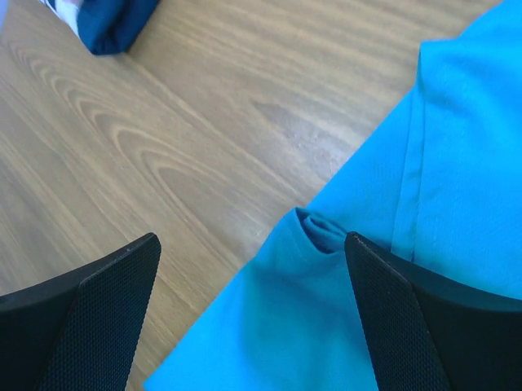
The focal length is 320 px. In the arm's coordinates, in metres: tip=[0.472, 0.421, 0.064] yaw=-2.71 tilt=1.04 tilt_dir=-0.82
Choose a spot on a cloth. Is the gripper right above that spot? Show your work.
Cloth: at (430, 189)
Spot straight below the gripper: (270, 237)
Gap right in the picture: about 0.075 m
Gap up in the picture: about 0.023 m
Picture right, in the arm's axes = (cos(yaw), sin(yaw)) = (cos(-2.71), sin(-2.71)) = (-0.908, -0.418)
Picture up, in the arm's axes = (-sin(yaw), cos(yaw)) = (0.418, -0.908)
Move = gap right * picture right + gap up * picture up = 0.075 * (-0.908, -0.418) + 0.023 * (0.418, -0.908) = (-0.058, -0.052) m
Target = tip + move = (0.472, 0.421) + (-0.058, -0.052) = (0.414, 0.369) m
Distance to move = sqrt((-0.058)^2 + (-0.052)^2) = 0.078 m
Lined up (within 0.02 m)? 0.078 >= 0.02, so no
